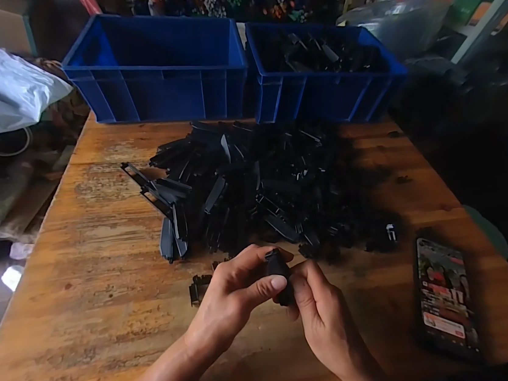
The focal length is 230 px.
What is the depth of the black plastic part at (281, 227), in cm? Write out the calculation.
Opposite edges: (268, 214), (298, 242)
True span across the view ≈ 6.6 cm
Span in pixels = √((298 - 268)² + (242 - 214)²) = 41 px
Depth = focal length × true span / span in pixels = 230 × 6.6 / 41 = 37.0 cm
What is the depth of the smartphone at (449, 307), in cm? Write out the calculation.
Opposite edges: (432, 240), (454, 356)
True span across the view ≈ 17.1 cm
Span in pixels = √((454 - 432)² + (356 - 240)²) = 118 px
Depth = focal length × true span / span in pixels = 230 × 17.1 / 118 = 33.3 cm
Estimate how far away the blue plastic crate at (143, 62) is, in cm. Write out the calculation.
Opposite edges: (62, 68), (247, 68)
True span across the view ≈ 43.0 cm
Span in pixels = 247 - 62 = 185 px
Depth = focal length × true span / span in pixels = 230 × 43.0 / 185 = 53.5 cm
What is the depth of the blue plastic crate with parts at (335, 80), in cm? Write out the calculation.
Opposite edges: (248, 72), (406, 72)
True span across the view ≈ 40.6 cm
Span in pixels = 406 - 248 = 158 px
Depth = focal length × true span / span in pixels = 230 × 40.6 / 158 = 59.1 cm
